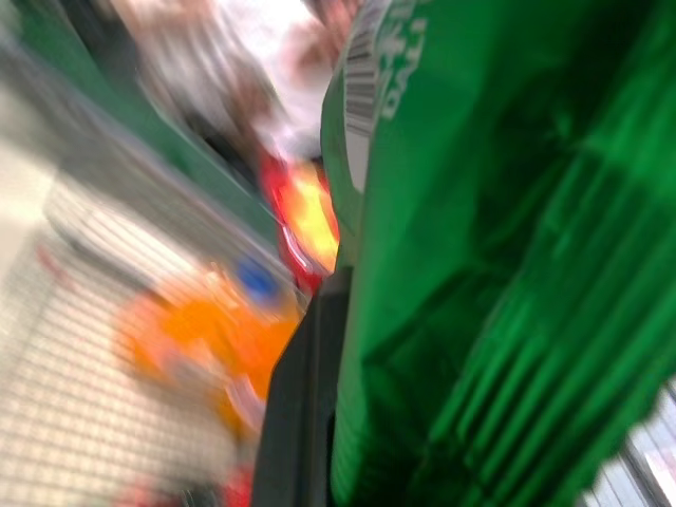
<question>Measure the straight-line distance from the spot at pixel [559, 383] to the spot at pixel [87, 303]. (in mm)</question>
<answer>385 millimetres</answer>
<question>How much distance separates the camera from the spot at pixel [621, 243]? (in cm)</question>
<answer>4.8 centimetres</answer>
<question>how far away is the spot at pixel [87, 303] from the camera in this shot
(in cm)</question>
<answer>35.2 centimetres</answer>
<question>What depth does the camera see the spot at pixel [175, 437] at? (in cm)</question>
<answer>36.5 centimetres</answer>
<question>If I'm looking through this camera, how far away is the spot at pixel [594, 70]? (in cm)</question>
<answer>4.8 centimetres</answer>
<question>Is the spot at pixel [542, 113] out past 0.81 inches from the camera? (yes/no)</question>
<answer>Yes</answer>
